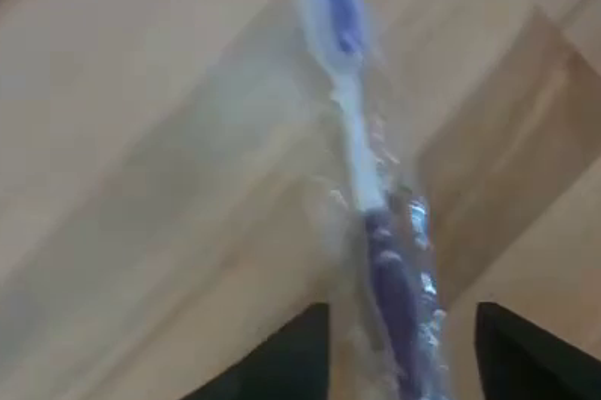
(1) To get the tool pointing straight at the toothbrush located at [331, 9], which way do I go and by how much? I need it in cm. Use a full sentence.
Solution: In the plane perpendicular to the gripper's axis, the tool must move to align with the toothbrush located at [331, 9] by 1.9 cm to the left and 6.6 cm up.
(2) how far forward must the claw go to be level with the toothbrush located at [331, 9]
I need it in cm. Use a full sentence.
Solution: Moving straight along its axis, the tool tip reaches the level of the toothbrush located at [331, 9] after 3.7 cm.
